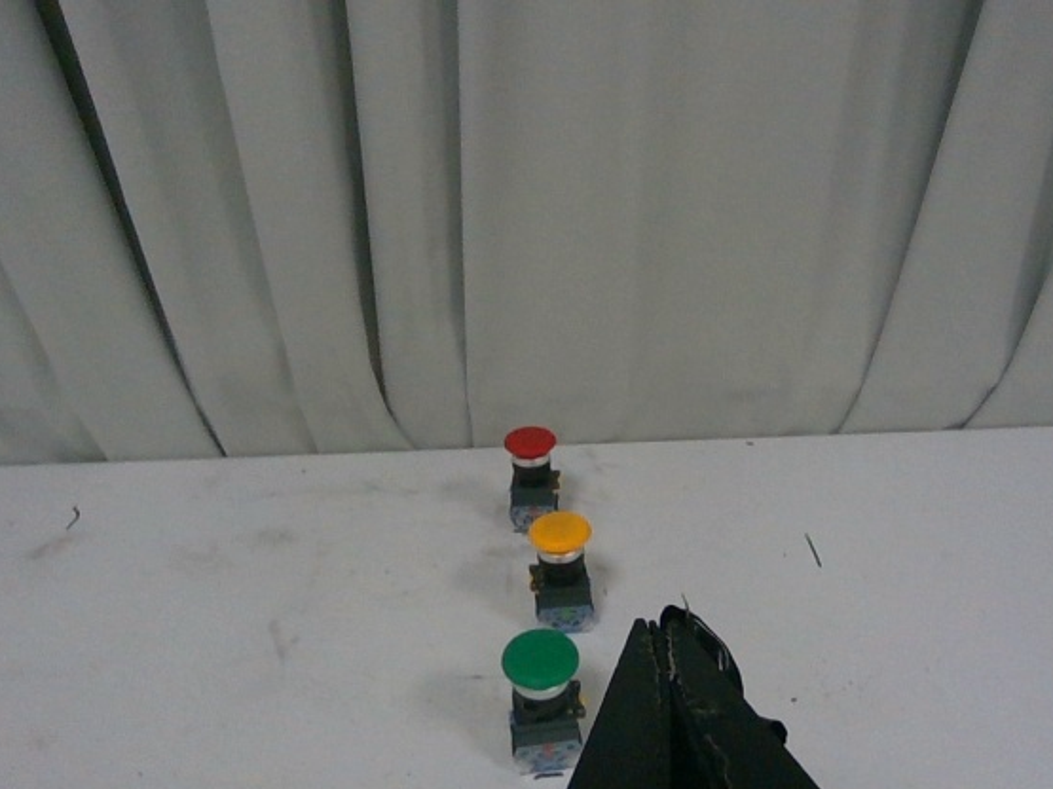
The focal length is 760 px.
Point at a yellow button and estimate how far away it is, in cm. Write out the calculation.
Pixel: (558, 532)
Edges: (532, 542), (588, 523)
Span in pixels = √((588 - 532)² + (542 - 523)²) = 59 px
Physical span ≈ 3.7 cm
Depth = focal length × physical span / span in pixels = 760 × 3.7 / 59 = 47.7 cm
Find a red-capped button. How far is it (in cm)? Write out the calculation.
Pixel: (524, 440)
Edges: (505, 442), (554, 442)
Span in pixels = 554 - 505 = 49 px
Physical span ≈ 3.6 cm
Depth = focal length × physical span / span in pixels = 760 × 3.6 / 49 = 55.8 cm
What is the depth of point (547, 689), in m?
0.361
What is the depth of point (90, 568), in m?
0.563
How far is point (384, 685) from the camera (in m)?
0.458
